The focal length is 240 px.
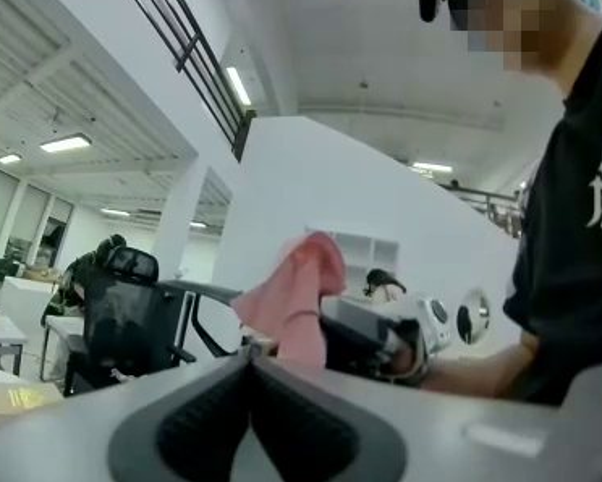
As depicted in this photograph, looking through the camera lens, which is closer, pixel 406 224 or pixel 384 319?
pixel 384 319

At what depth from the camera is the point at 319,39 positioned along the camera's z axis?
13.105 feet

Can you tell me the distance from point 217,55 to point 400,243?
347.7 centimetres

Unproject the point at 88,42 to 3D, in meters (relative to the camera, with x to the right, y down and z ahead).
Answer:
(-1.361, -1.389, 0.964)

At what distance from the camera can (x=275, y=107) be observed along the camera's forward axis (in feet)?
15.924

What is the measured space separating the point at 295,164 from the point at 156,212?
365.8 centimetres

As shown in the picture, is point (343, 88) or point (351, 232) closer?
point (351, 232)

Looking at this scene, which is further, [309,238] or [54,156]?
[54,156]

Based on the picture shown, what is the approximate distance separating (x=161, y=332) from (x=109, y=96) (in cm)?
244.0

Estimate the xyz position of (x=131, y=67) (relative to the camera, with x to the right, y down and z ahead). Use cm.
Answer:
(-121.4, -135.2, 131.5)

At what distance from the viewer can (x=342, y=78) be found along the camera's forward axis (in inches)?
192.35

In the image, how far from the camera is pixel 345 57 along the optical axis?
171.73 inches

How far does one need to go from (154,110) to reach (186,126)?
0.419 metres

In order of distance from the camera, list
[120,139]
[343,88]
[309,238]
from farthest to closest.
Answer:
[343,88], [120,139], [309,238]

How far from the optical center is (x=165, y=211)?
2360 millimetres

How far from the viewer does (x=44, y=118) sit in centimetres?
198.8

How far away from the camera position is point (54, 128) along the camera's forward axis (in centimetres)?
224.5

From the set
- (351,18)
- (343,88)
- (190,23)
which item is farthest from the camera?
(343,88)

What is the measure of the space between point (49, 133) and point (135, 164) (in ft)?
5.135

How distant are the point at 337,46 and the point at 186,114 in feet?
12.322

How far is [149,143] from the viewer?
2.725 m

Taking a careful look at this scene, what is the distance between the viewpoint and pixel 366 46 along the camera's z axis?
159.16 inches

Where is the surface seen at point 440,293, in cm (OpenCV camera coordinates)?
(158.0, 58.0, 264.4)
